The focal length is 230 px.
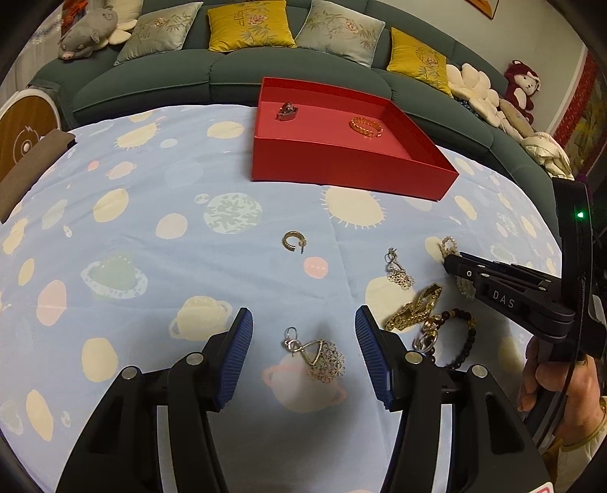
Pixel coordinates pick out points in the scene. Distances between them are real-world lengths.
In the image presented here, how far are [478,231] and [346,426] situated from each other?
29.3cm

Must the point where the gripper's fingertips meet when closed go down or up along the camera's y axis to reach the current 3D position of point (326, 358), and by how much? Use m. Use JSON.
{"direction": "down", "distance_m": 0.033}

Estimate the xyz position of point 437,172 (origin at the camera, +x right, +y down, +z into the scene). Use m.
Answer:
(0.152, -0.094, 0.227)

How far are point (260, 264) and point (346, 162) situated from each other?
127mm

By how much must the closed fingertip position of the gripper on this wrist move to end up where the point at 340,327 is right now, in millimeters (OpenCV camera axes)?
(25, 16, 27)

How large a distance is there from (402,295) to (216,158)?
23.5cm

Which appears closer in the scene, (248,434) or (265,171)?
(248,434)

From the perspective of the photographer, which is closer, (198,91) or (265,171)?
(265,171)

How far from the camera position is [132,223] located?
0.555ft

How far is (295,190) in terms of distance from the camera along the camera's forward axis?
225 mm

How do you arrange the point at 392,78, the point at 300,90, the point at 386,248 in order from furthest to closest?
1. the point at 392,78
2. the point at 300,90
3. the point at 386,248

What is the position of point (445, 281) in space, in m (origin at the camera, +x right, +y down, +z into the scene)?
(0.136, 0.026, 0.199)

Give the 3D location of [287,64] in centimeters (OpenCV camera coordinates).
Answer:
(-6.3, -70.0, 65.5)

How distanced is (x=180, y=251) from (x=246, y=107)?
0.285 metres

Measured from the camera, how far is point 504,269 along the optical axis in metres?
0.165

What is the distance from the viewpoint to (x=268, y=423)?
4.47 inches

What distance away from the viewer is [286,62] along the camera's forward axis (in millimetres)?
659

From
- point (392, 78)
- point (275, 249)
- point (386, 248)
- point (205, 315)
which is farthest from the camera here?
point (392, 78)

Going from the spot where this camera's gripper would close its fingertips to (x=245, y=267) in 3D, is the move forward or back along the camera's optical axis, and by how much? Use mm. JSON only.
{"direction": "forward", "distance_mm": 40}

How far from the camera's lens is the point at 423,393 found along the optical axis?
0.058 m

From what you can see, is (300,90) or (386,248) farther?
(300,90)

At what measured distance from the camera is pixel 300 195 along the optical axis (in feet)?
0.730

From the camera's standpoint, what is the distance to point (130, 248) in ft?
0.513

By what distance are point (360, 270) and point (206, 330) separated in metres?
0.125

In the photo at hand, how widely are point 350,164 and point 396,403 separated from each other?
8.10 inches

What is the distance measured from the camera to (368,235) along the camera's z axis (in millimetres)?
211

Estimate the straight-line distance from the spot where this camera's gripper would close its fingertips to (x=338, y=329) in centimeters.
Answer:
3.9
